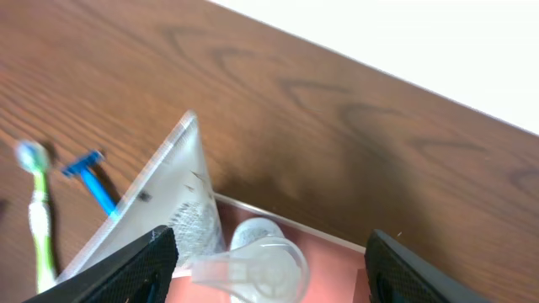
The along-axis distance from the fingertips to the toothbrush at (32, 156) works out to 191 mm.
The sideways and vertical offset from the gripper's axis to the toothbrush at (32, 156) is 256 mm to the left and 57 mm down.
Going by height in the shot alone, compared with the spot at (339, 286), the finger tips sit higher.
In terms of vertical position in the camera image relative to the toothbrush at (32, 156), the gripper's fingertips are further down.
